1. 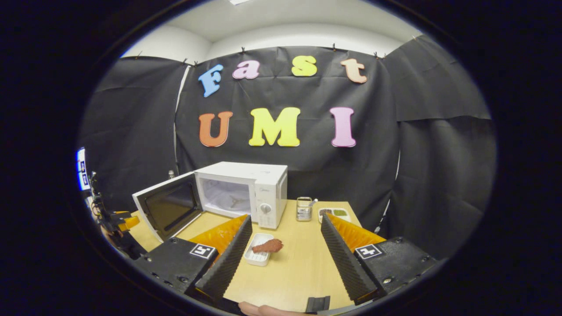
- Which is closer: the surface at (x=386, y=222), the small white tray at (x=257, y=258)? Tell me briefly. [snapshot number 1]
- the small white tray at (x=257, y=258)
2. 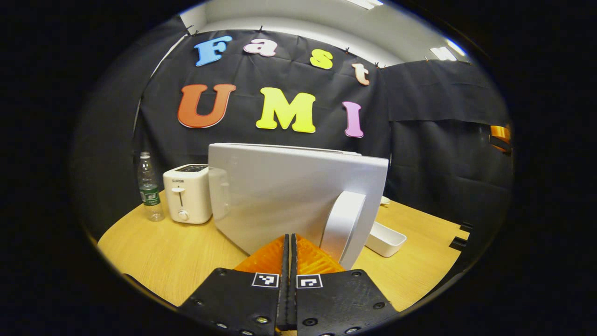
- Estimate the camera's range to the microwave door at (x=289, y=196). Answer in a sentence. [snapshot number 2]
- Its depth is about 16.1 cm.
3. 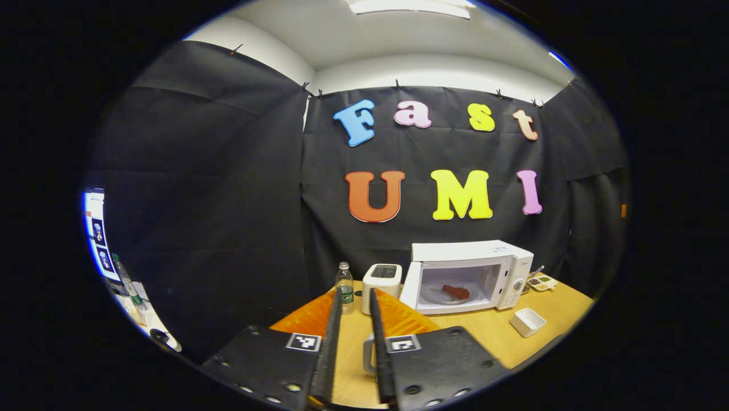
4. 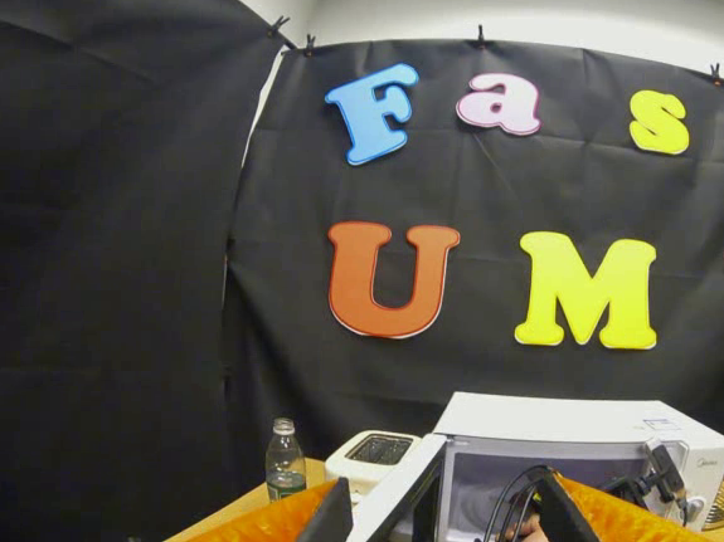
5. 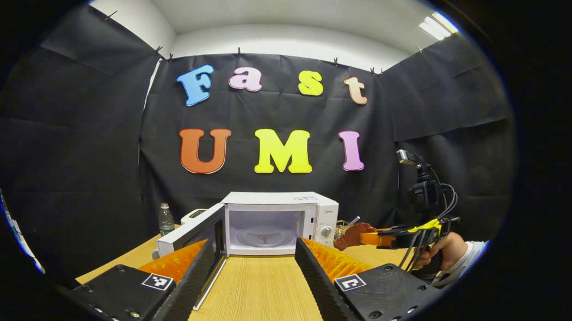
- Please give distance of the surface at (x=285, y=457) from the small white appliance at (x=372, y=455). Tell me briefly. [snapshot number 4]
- Around 12.5 cm.
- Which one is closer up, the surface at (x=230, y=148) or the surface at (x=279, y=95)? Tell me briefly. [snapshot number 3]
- Should be the surface at (x=230, y=148).
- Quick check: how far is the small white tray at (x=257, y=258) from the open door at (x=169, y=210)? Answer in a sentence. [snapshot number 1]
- I get 45.2 cm.
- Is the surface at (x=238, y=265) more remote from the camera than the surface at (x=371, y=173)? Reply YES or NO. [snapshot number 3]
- NO
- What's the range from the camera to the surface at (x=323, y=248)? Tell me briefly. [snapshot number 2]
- Roughly 11.7 cm.
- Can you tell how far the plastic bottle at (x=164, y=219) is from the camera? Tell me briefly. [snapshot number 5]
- Looks like 46.0 cm.
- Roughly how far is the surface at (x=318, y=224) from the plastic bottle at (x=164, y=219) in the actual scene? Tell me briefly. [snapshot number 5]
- 52.7 cm
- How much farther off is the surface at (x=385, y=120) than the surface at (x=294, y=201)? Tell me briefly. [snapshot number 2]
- Roughly 80.0 cm.
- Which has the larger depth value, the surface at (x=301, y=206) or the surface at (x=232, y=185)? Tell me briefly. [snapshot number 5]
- The surface at (x=232, y=185).
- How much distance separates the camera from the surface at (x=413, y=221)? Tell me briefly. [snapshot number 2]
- About 40.2 cm from the camera.
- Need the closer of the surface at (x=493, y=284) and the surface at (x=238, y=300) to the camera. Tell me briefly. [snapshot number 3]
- The surface at (x=493, y=284), it seems.
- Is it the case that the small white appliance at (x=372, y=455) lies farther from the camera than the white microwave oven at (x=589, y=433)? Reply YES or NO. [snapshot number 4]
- YES
